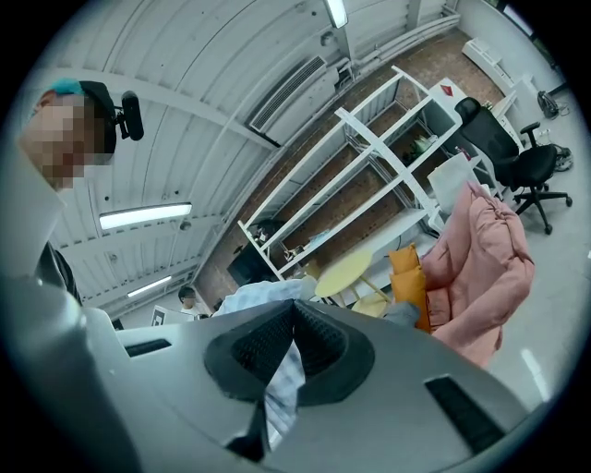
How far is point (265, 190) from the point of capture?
99.28 inches

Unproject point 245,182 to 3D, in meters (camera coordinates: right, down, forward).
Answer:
(-1.082, -1.113, 2.784)

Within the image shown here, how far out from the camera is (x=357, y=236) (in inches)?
80.24

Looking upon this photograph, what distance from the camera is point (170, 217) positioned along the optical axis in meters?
2.010

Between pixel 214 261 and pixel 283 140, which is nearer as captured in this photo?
pixel 283 140

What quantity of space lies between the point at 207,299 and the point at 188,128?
5419 mm

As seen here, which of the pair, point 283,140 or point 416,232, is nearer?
point 416,232

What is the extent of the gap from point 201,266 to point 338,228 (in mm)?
4323

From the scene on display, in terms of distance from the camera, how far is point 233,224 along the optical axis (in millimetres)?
3064

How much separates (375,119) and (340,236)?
1.884m

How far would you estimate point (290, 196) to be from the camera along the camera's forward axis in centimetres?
227.3

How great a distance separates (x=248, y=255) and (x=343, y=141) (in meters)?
2.415

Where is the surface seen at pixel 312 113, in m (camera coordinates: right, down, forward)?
(0.257, -1.868, 1.741)

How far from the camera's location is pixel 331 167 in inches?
77.63

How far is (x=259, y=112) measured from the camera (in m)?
1.373

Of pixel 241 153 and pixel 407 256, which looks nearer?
pixel 407 256

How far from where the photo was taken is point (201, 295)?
463.3cm
